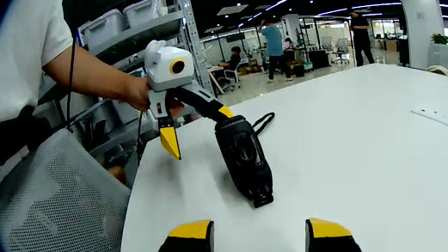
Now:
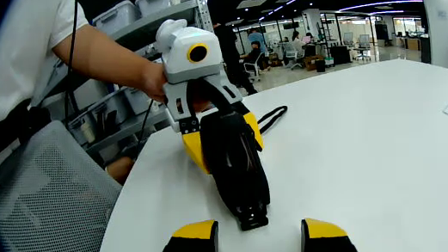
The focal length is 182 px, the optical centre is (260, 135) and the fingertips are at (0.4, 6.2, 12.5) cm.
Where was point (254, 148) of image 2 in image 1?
[260, 146]
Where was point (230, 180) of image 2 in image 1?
[243, 173]
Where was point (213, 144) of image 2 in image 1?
[228, 145]
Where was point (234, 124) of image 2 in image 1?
[244, 129]
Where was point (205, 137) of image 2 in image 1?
[220, 137]
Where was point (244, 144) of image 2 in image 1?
[254, 142]
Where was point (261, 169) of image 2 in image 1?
[267, 163]
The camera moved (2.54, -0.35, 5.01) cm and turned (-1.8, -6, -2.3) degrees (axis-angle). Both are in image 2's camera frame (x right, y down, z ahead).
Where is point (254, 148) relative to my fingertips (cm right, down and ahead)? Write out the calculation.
In image 1: (260, 146)
Lens distortion: small
Without the rotation = (260, 146) rotated by (1.8, 6, 2.3) degrees = (279, 141)
Parallax in x = 279 - 254 = 25 px
Pixels from centre = 279 - 260 = 19 px
Depth = (focal length * move right - pixels from centre * move ahead) / parallax = (182 * 2.54 - 19 * 5.01) / 25 = (462.28 - 95.19) / 25 = 367.09 / 25 = 14.7 cm
Right of the camera = (x - centre x) * depth / focal length = (254 - 260) * 14.7 / 182 = -0.5 cm
Down from the camera = (y - centre y) * depth / focal length = (148 - 135) * 14.7 / 182 = 1.1 cm
Offset = (right, down, depth) - fingertips = (-0.5, 1.1, 14.7) - (0.4, 6.2, 12.5) = (-0.9, -5.1, 2.2) cm
Between the fingers? no
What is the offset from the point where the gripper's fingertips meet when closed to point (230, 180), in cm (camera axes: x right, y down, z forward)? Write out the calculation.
In image 1: (243, 173)
Lens distortion: small
Without the rotation = (243, 173) rotated by (1.8, 6, 2.3) degrees = (261, 167)
Parallax in x = 261 - 230 = 31 px
Pixels from centre = 261 - 260 = 1 px
Depth = (focal length * move right - pixels from centre * move ahead) / parallax = (182 * 2.54 - 1 * 5.01) / 31 = (462.28 - 5.01) / 31 = 457.27 / 31 = 14.8 cm
Right of the camera = (x - centre x) * depth / focal length = (230 - 260) * 14.8 / 182 = -2.4 cm
Down from the camera = (y - centre y) * depth / focal length = (180 - 135) * 14.8 / 182 = 3.7 cm
Offset = (right, down, depth) - fingertips = (-2.4, 3.7, 14.8) - (0.4, 6.2, 12.5) = (-2.8, -2.5, 2.3) cm
Between the fingers? no
